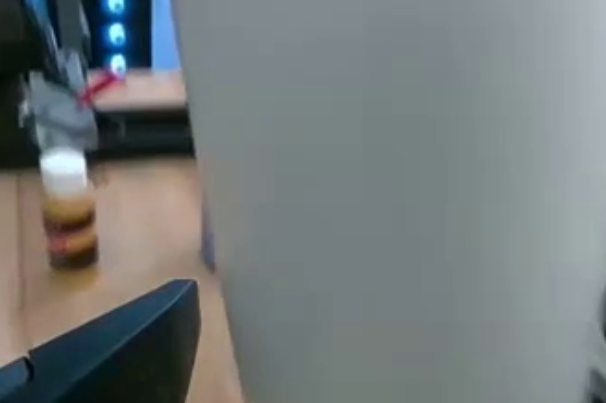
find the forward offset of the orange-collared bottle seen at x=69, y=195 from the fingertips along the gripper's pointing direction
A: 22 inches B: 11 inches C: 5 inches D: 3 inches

B: 11 inches

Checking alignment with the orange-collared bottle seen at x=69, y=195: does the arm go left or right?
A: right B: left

B: left

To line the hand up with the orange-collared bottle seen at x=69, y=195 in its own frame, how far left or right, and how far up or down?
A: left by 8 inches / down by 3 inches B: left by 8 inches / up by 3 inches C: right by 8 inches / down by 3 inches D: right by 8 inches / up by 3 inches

A: left by 8 inches / down by 3 inches

